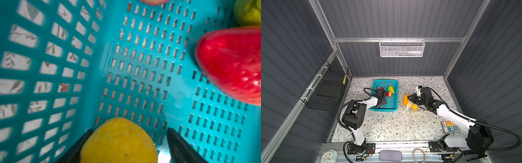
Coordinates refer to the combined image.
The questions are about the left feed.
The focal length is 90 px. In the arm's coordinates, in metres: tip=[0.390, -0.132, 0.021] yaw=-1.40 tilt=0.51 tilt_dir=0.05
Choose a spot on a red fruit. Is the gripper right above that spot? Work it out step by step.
Red fruit: pixel (231, 63)
Going straight down, the gripper lands at: (129, 131)
Offset right in the image ≈ 0.080 m
Offset up in the image ≈ 0.063 m
Image right, in the arm's axes = (cos(yaw), sin(yaw)) = (cos(-1.40), sin(-1.40)) = (0.170, -0.985)
Image up, in the arm's axes = (-sin(yaw), cos(yaw)) = (0.985, 0.170)
Move = offset right × image right + offset up × image up = 0.080 × (0.170, -0.985) + 0.063 × (0.985, 0.170) = (0.076, -0.068) m
Goal = tip + move = (0.390, -0.132) + (0.076, -0.068) = (0.466, -0.200) m
Length of the move = √(0.076² + (-0.068)²) = 0.102 m
Lined up (within 0.02 m)? 0.102 ≥ 0.02, so no
